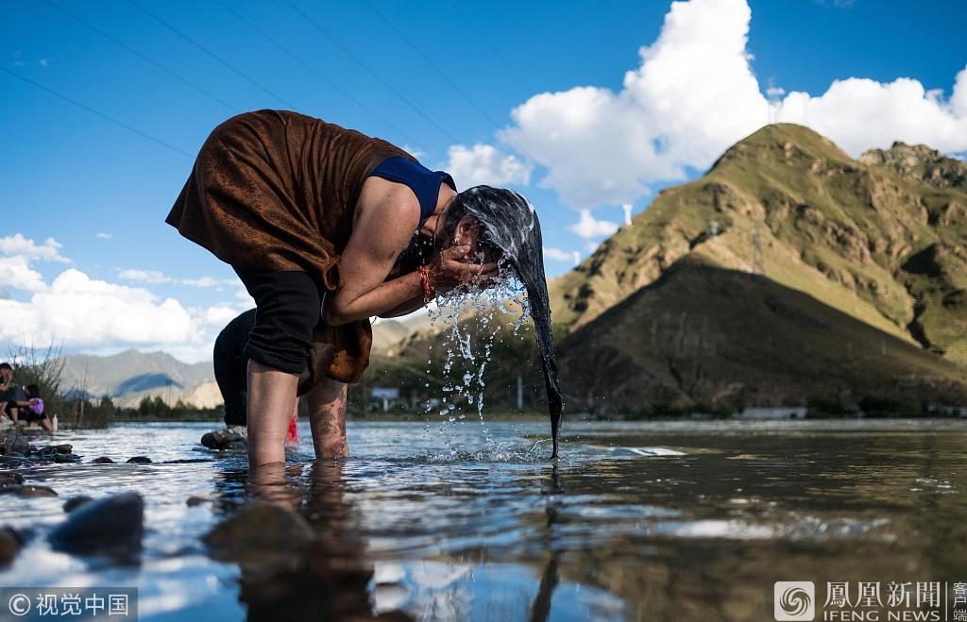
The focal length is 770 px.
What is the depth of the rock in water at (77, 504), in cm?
211.1
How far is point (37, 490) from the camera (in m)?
2.509
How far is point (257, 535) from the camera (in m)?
1.542
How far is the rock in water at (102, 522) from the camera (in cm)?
162.3
